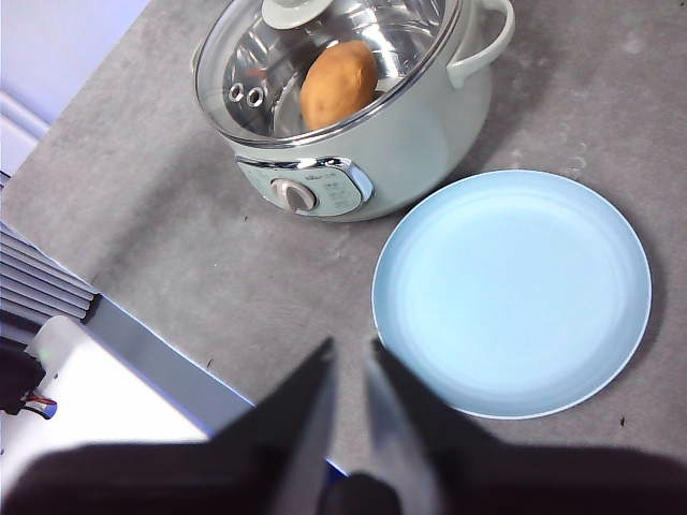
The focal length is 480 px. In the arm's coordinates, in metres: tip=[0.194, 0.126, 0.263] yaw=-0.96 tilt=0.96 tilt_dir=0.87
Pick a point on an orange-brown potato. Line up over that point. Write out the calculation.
Orange-brown potato: pixel (338, 85)
Where the gripper would land: (473, 470)
Gap right in the picture ≈ -0.062 m
Gap up in the picture ≈ 0.293 m
Picture right, in the arm's axes = (cos(yaw), sin(yaw)) = (cos(-0.96), sin(-0.96)) = (0.574, -0.819)
Picture up, in the arm's axes = (-sin(yaw), cos(yaw)) = (0.819, 0.574)
Move = gap right × picture right + gap up × picture up = -0.062 × (0.574, -0.819) + 0.293 × (0.819, 0.574) = (0.204, 0.219) m
Target = tip + move = (0.194, 0.126) + (0.204, 0.219) = (0.398, 0.345) m
Length of the move = √(0.204² + 0.219²) = 0.299 m
Already lined up (within 0.02 m)? 0.299 ≥ 0.02, so no
